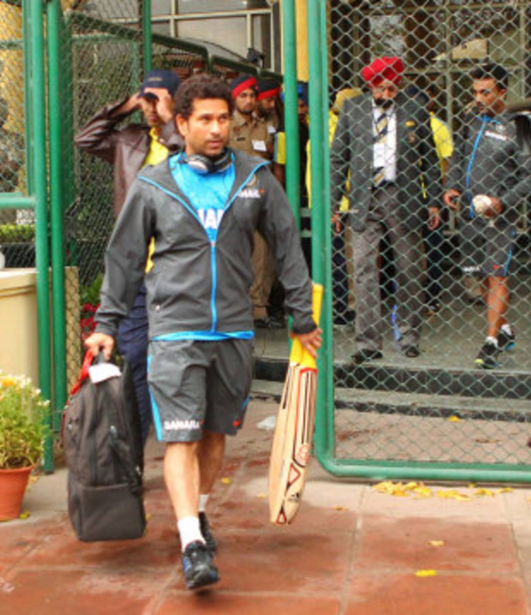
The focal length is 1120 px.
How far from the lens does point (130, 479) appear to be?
4.48 meters

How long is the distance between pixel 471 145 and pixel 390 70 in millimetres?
737

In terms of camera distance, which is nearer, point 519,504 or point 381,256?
point 519,504

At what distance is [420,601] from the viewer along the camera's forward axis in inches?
163

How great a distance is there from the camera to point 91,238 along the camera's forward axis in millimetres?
6676

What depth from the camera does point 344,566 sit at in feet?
14.9

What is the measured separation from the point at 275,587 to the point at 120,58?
3811 millimetres

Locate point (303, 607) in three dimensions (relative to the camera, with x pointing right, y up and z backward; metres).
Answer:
(0.14, -1.10, -4.12)

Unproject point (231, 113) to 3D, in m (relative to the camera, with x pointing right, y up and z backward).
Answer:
(-0.14, 0.78, -4.52)

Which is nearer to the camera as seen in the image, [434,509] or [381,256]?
[434,509]

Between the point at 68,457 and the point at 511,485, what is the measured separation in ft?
7.62

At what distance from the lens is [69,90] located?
620 cm

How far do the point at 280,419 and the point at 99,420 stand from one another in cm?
75

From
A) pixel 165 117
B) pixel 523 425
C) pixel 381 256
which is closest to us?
pixel 165 117

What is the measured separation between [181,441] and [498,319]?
3.46 meters

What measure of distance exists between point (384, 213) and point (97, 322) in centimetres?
335

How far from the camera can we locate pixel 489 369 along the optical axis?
7.12 m

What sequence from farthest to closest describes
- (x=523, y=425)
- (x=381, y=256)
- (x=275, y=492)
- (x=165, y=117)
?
1. (x=381, y=256)
2. (x=523, y=425)
3. (x=165, y=117)
4. (x=275, y=492)

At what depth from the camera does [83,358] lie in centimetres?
659

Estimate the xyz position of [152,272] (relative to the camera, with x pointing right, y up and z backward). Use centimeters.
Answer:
(-45, 14, -448)

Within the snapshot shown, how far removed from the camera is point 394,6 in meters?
11.2

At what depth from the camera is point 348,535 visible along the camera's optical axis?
194 inches
